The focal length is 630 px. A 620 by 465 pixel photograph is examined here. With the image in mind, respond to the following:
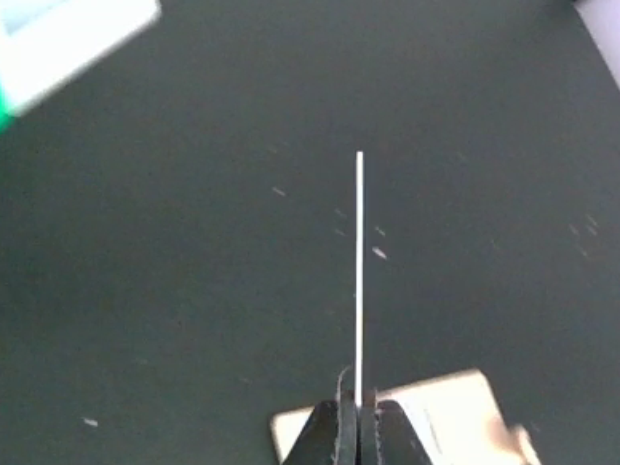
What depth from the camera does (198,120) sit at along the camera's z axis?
1.285 ft

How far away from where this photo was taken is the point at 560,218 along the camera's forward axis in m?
0.554

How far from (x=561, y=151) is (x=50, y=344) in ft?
1.682

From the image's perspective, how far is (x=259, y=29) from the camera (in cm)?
46.2

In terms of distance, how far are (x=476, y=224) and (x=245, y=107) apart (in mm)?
202

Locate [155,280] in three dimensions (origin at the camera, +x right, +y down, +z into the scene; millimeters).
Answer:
(-78, 24, 328)

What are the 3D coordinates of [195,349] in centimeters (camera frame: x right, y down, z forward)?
(-5.7, 5.8, 32.1)

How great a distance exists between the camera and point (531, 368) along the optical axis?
1.445 feet

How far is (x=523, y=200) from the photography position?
537 millimetres

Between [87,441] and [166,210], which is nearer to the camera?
[87,441]

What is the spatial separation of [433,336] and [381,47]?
262mm

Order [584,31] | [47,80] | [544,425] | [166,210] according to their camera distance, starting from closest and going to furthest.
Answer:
[47,80]
[166,210]
[544,425]
[584,31]

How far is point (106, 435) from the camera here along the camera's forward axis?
28.1 centimetres

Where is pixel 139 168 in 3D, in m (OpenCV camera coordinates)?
(-0.094, -0.036, 0.354)

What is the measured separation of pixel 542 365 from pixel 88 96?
35.3 cm

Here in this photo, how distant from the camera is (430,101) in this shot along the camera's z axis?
1.755ft

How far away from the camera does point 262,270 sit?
14.32 inches

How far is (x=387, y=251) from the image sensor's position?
0.422m

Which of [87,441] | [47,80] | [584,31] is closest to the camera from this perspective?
[87,441]

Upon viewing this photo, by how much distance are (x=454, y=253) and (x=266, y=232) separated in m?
0.154

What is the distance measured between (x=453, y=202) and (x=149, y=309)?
26.1 cm

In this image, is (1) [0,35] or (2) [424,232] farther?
(2) [424,232]

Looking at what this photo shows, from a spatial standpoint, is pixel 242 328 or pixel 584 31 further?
pixel 584 31
